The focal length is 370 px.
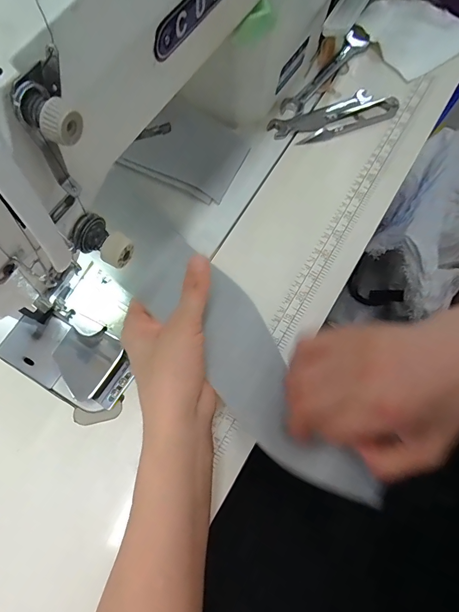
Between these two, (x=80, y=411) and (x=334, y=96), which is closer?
(x=80, y=411)

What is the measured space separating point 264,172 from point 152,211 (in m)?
0.127

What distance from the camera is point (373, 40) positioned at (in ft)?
1.485

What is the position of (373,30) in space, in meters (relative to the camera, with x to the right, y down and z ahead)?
(0.154, -0.300, 0.454)

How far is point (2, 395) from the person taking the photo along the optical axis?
0.297m

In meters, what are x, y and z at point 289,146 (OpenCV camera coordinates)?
(0.061, -0.167, 0.420)

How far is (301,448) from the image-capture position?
0.264 meters

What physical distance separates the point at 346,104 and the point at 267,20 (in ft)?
0.530

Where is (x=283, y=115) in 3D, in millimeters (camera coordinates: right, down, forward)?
(55, -200, 423)

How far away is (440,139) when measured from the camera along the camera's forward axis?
1010mm

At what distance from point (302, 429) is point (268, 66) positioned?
12.96 inches

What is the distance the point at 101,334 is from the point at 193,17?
0.738 ft

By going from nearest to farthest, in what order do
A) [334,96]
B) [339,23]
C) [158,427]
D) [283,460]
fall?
[158,427] < [283,460] < [339,23] < [334,96]

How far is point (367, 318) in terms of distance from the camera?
104.3cm

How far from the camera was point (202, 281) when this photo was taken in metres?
0.268

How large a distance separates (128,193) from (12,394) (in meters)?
0.215

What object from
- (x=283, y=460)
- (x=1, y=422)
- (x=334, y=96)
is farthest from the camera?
(x=334, y=96)

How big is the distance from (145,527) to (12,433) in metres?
0.159

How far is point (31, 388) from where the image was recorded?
30.1 centimetres

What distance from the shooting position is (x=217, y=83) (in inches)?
13.95

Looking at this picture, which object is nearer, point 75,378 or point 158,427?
point 158,427

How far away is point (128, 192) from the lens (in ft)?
1.183

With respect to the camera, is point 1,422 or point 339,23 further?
point 339,23
